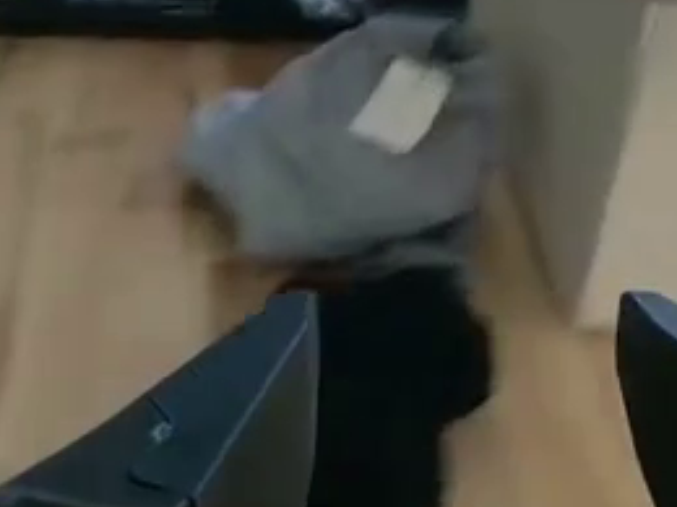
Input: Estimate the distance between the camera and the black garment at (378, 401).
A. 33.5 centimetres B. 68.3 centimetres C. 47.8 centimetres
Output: A
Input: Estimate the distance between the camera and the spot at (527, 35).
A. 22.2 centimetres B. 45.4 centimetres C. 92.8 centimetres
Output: B
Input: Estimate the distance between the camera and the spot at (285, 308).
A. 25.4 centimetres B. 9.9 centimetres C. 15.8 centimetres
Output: B
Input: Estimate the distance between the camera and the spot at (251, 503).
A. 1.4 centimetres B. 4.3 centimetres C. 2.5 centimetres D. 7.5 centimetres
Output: D
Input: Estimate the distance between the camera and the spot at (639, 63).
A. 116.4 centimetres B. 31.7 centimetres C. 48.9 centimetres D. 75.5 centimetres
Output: B
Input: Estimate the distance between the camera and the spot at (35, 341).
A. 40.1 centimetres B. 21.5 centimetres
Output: A
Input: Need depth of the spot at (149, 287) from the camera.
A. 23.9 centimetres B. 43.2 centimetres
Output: B
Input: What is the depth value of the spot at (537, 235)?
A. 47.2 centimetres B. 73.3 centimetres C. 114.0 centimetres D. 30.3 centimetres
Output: A
